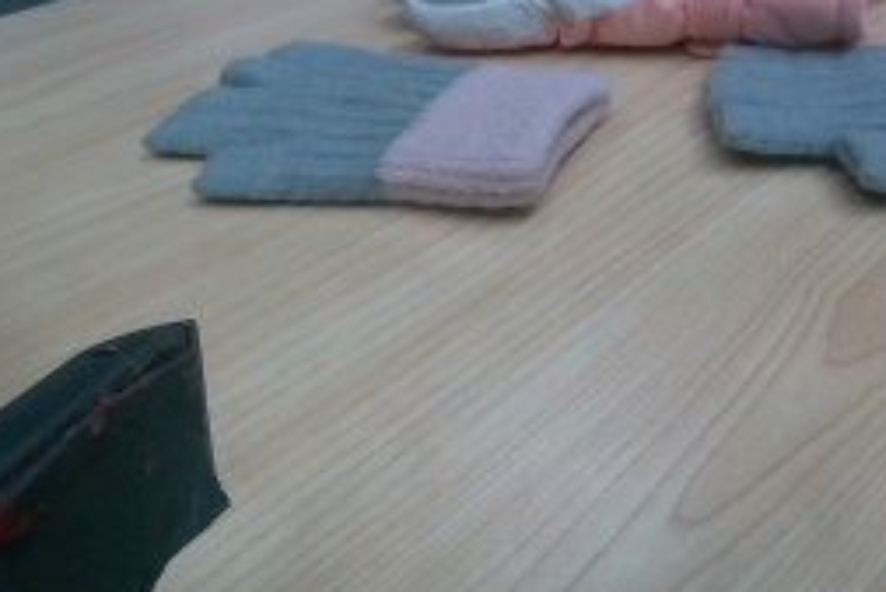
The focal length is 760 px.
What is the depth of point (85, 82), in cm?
34.2
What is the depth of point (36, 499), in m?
0.06
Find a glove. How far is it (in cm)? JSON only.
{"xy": [334, 124], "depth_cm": 26.7}
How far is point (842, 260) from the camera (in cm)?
20.4
